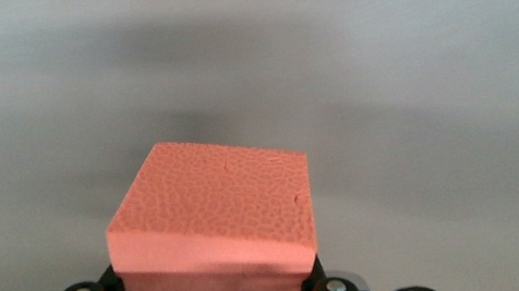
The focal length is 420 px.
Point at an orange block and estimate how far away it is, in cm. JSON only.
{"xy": [213, 231], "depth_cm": 12.5}
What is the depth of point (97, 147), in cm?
30.3
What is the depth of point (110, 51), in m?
0.290
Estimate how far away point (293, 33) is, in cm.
27.1
